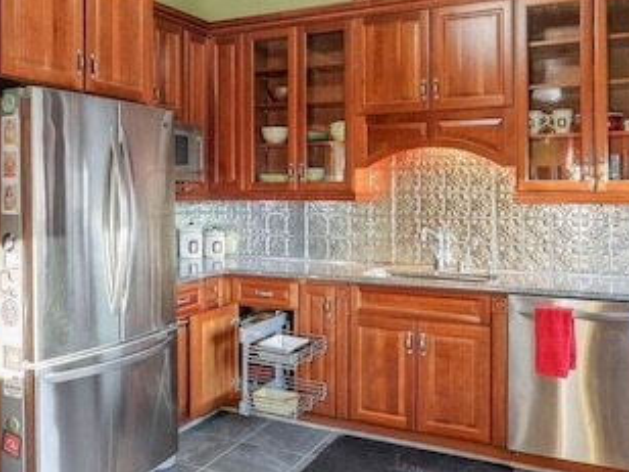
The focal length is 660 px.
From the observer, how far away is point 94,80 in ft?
9.12

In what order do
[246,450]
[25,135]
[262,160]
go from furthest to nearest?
[262,160]
[246,450]
[25,135]

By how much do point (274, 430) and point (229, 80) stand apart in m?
2.09

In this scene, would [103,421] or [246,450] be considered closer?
[103,421]

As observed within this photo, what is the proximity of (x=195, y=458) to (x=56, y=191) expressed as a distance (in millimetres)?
1597

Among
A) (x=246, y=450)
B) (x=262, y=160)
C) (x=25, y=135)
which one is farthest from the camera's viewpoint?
(x=262, y=160)

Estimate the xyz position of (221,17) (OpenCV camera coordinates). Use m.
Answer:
(-0.65, -1.53, 4.48)

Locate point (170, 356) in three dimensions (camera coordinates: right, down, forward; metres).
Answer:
(-0.68, 0.56, 3.11)

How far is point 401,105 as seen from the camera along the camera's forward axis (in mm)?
3644

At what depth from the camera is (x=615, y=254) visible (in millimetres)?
3592

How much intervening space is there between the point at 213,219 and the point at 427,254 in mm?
1446

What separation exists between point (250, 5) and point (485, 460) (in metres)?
3.11

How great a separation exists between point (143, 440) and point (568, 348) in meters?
1.94

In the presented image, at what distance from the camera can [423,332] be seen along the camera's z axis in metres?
3.42

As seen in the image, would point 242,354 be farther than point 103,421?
Yes

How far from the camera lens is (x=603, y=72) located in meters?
3.27

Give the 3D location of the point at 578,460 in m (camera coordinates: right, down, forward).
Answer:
(1.18, 1.01, 3.17)

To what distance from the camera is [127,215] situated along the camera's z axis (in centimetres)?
279

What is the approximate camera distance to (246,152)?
159 inches

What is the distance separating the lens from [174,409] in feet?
10.4

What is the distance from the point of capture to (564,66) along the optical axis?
3.39 meters

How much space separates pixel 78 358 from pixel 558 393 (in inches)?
84.1
